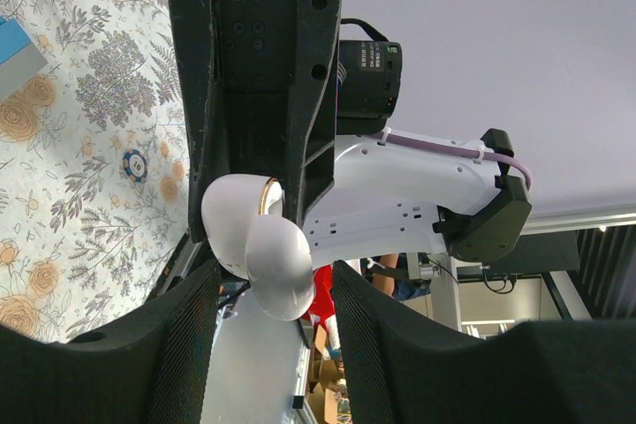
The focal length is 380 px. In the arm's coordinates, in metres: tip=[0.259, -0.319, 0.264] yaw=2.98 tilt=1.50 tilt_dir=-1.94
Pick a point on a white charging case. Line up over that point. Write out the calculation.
White charging case: at (239, 221)
Spot straight below the gripper: left of the picture
Error right in the picture: about -0.022 m (measured in the arm's xy plane; from this camera angle, the point appears right of the landing spot)
Error up in the picture: about 0.009 m
Picture right, in the arm's axes = (cos(yaw), sin(yaw)) = (cos(2.98), sin(2.98)) = (-0.987, 0.161)
Picture up, in the arm's axes = (-sin(yaw), cos(yaw)) = (-0.161, -0.987)
Move = error right * picture right + error up * picture up = -0.022 * (-0.987, 0.161) + 0.009 * (-0.161, -0.987) = (0.020, -0.012) m
New position = tip + move = (0.259, -0.319) + (0.020, -0.012) = (0.279, -0.331) m
Length of the move = sqrt(0.020^2 + (-0.012)^2) = 0.023 m
Lined up already (within 0.02 m)? 0.023 >= 0.02, so no
